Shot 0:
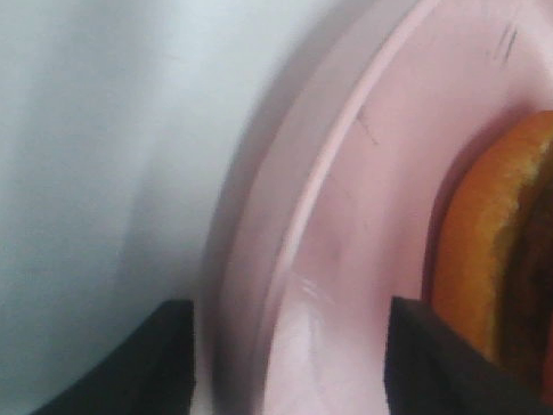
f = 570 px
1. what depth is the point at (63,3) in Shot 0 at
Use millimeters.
97 millimeters
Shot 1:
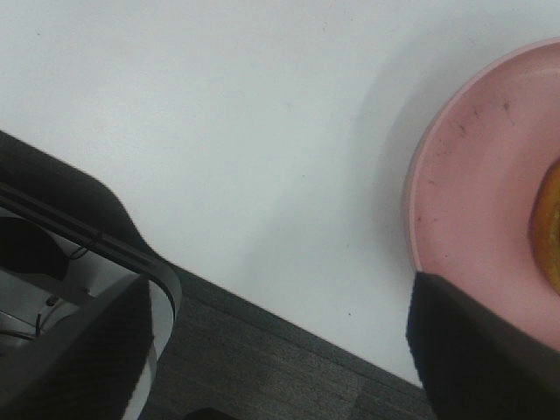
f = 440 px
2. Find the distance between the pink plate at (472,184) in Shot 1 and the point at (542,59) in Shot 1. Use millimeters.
82 millimeters
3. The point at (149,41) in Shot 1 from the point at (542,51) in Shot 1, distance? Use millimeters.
225 millimeters
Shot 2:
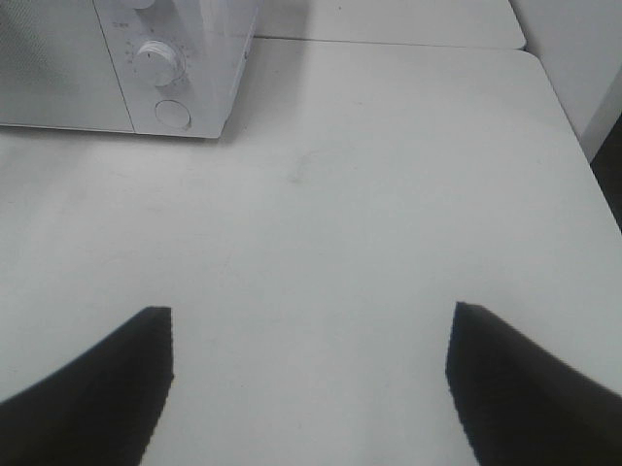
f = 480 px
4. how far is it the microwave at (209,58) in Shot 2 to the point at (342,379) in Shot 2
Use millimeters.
306 millimeters
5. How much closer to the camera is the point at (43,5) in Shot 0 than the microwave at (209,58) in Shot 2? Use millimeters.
357 millimeters
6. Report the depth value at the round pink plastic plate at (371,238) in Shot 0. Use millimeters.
156 millimeters
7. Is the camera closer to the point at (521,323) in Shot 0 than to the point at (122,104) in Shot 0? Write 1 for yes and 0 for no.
0
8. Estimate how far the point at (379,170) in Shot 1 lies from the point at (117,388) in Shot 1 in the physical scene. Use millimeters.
207 millimeters
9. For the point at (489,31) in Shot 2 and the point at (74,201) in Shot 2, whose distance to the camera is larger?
The point at (489,31) in Shot 2
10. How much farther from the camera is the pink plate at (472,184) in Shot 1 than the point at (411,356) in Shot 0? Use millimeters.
169 millimeters
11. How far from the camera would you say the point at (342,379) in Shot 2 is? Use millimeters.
361 millimeters
